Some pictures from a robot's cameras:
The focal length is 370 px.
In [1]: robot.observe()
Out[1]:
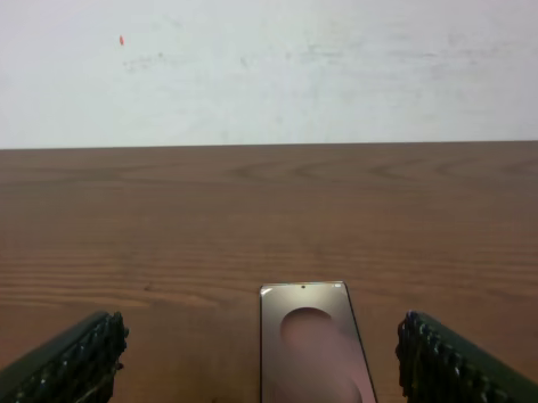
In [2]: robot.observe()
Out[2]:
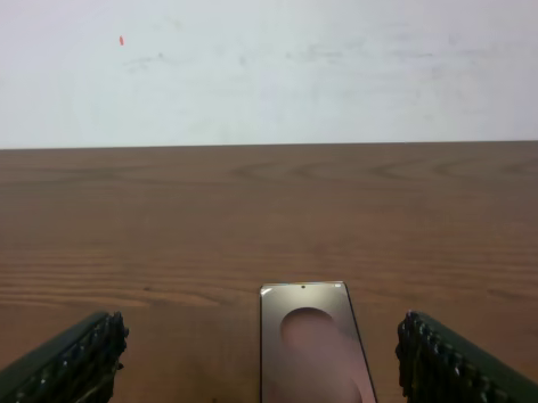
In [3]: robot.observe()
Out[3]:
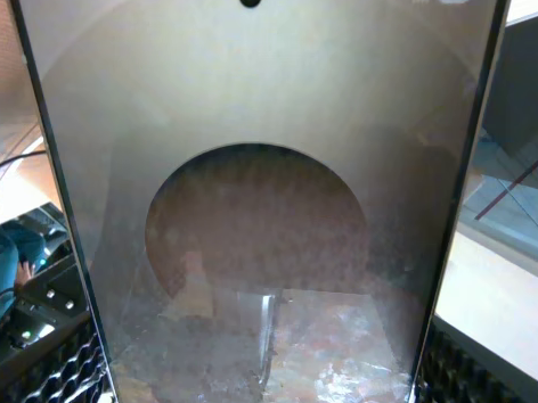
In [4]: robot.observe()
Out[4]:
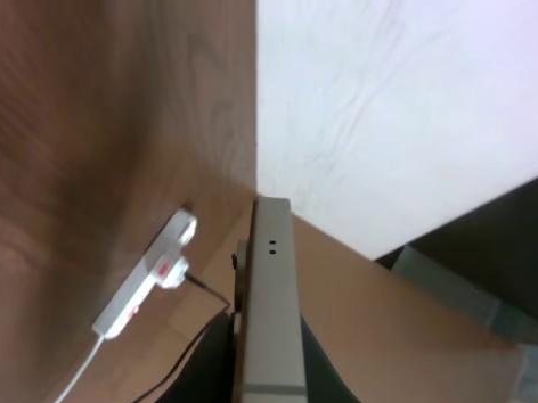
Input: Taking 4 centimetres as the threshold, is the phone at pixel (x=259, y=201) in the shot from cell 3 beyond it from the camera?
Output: Yes.
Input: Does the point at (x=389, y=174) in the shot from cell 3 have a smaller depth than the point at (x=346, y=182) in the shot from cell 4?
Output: Yes.
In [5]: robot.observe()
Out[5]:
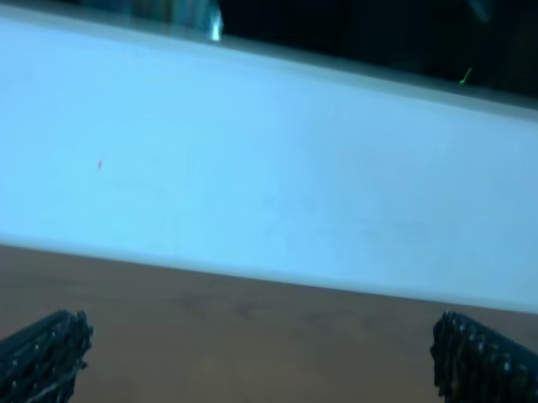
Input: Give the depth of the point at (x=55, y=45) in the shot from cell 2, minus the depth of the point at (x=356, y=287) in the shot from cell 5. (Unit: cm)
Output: -16.1 centimetres.
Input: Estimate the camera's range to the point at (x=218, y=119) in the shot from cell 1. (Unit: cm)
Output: 61.0 centimetres.
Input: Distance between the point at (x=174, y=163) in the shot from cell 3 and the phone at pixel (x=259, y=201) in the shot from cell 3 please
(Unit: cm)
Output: 1.9 centimetres.
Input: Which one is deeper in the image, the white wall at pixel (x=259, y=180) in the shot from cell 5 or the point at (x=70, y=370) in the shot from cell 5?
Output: The white wall at pixel (x=259, y=180) in the shot from cell 5.
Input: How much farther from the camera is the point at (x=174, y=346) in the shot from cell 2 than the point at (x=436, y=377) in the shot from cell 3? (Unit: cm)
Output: 20.2 centimetres.
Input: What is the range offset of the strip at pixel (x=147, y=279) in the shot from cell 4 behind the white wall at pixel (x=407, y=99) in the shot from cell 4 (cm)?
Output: 12.3 centimetres.
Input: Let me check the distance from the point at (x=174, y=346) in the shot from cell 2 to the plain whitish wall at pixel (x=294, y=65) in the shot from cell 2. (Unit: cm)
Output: 44.2 centimetres.
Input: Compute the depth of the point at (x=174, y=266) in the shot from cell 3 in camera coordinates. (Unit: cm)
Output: 8.2 centimetres.
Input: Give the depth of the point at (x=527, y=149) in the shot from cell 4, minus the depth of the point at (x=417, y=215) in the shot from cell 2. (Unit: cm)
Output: -6.9 centimetres.
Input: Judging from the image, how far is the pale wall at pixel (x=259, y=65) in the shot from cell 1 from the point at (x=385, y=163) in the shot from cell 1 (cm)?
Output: 24.4 centimetres.
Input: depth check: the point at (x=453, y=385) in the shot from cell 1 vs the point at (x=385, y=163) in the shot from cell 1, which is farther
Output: The point at (x=385, y=163) in the shot from cell 1.
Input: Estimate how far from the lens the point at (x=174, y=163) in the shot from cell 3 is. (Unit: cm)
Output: 7.3 centimetres.
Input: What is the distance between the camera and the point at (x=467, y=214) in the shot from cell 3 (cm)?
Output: 280.9 centimetres.
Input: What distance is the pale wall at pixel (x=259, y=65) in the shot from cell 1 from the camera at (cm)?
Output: 56.7 centimetres.
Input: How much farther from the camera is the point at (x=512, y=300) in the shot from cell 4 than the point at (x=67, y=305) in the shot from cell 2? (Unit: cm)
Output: 59.2 centimetres.
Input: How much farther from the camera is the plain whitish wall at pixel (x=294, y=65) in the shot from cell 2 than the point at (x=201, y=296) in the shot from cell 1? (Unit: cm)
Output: 23.2 centimetres.
